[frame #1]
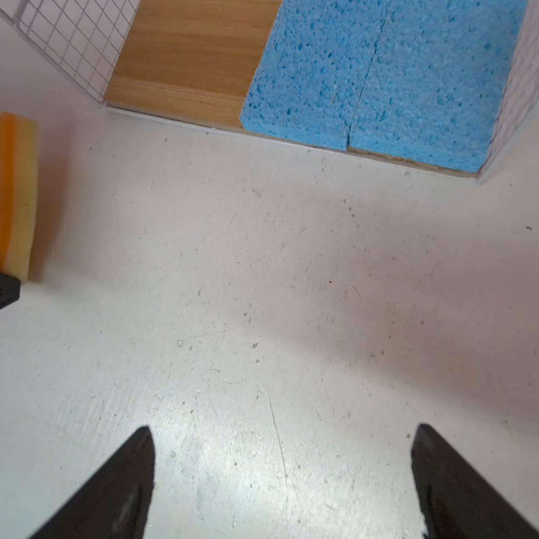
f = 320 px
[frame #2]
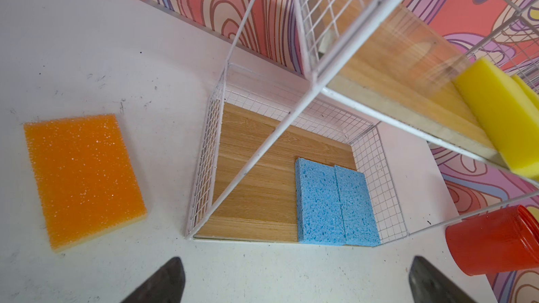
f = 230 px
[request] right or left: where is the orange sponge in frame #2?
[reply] left
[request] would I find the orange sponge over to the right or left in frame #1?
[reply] left
